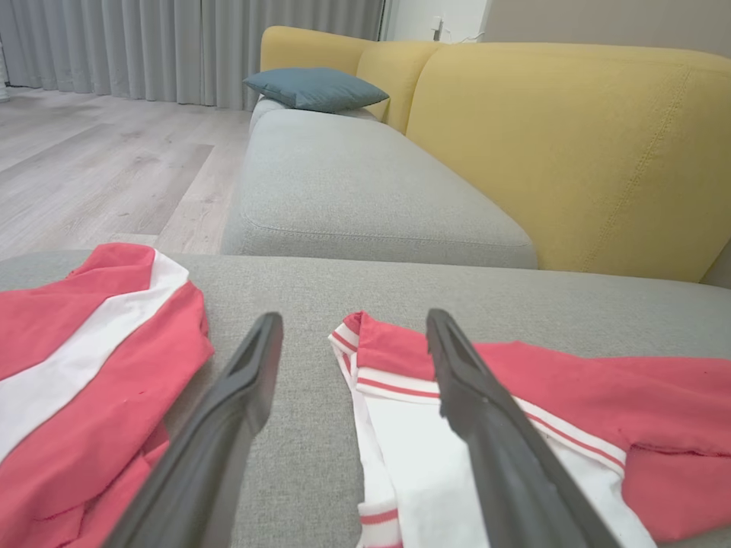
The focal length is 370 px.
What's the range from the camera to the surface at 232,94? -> 128.8 inches.
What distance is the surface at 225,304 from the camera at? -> 12.3 inches.
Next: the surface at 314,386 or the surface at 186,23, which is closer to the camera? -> The surface at 314,386.
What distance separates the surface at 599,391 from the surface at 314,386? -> 7.3 inches.
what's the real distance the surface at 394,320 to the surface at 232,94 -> 140.6 inches.
